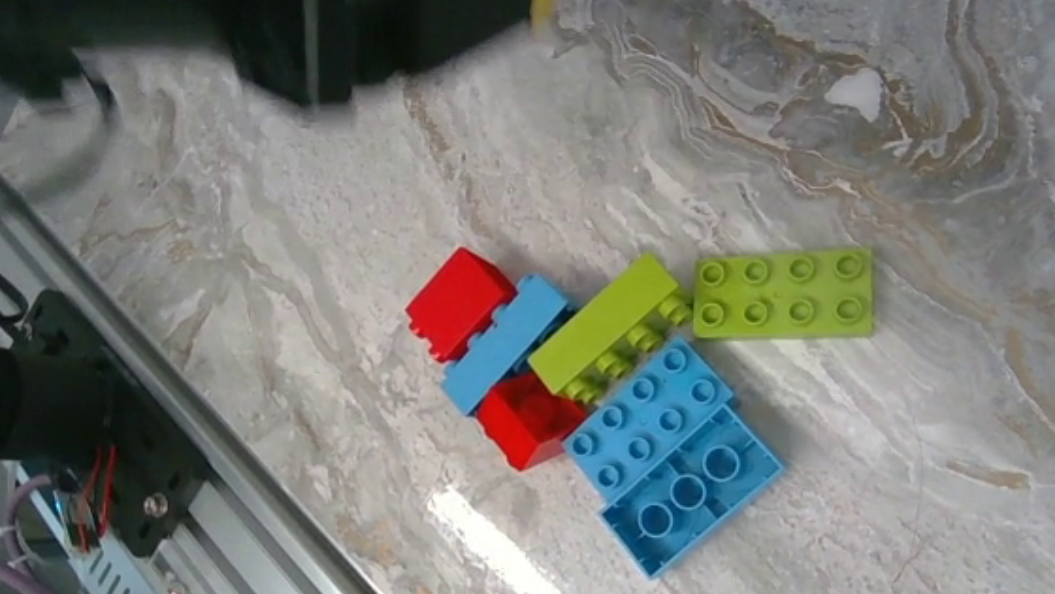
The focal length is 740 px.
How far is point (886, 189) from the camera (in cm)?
27.2
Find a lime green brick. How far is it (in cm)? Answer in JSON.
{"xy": [816, 293], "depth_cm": 26.9}
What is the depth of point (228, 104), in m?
0.44
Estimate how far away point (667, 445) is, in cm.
27.7
